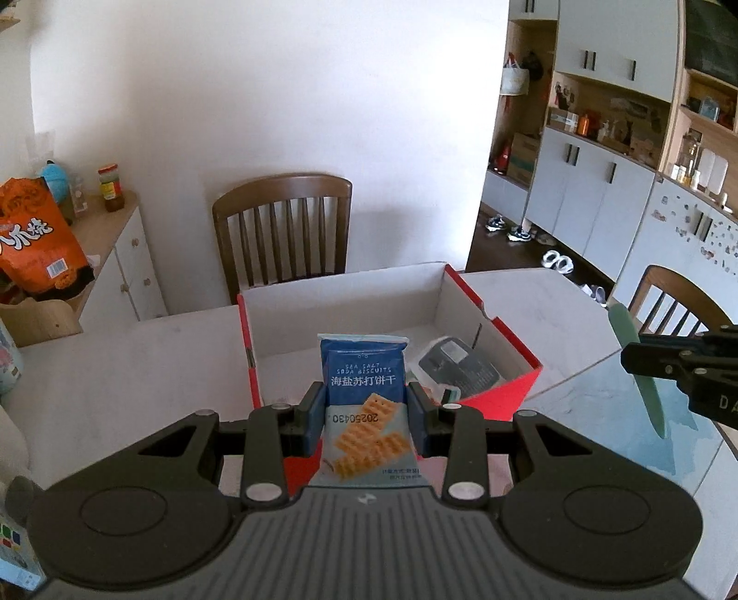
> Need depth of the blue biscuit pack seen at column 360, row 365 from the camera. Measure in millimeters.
Seen from the camera, the blue biscuit pack seen at column 360, row 365 lies at a depth of 151 millimeters.
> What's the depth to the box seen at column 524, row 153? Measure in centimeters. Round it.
From the lens, the box seen at column 524, row 153 is about 236 centimeters away.
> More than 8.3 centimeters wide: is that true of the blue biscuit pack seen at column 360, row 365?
no
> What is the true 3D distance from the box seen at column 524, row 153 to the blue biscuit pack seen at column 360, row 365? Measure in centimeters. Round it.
As the crow flies, the box seen at column 524, row 153 to the blue biscuit pack seen at column 360, row 365 is 285 centimeters.
